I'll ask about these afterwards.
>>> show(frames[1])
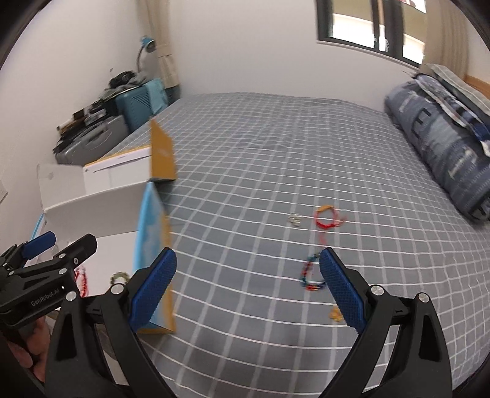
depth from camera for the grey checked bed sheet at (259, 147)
about 65.1 cm

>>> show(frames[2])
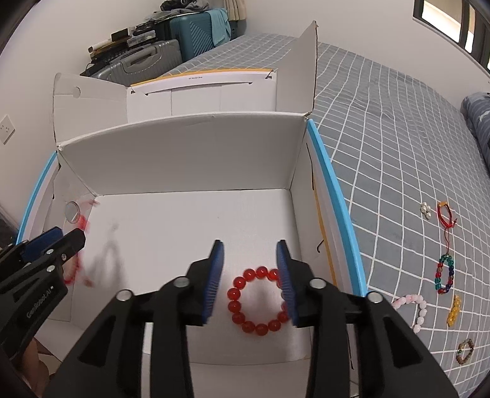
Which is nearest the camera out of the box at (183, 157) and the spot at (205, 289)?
the spot at (205, 289)

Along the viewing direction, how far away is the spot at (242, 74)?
about 34.8 cm

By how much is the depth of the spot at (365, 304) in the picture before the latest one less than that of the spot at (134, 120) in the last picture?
31.1 cm

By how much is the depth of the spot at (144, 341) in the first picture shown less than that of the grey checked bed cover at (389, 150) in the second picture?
14.2 cm

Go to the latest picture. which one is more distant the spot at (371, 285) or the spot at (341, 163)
the spot at (341, 163)

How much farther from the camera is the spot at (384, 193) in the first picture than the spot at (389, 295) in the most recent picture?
26.4 cm

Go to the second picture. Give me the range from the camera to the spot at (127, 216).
about 24.7 cm

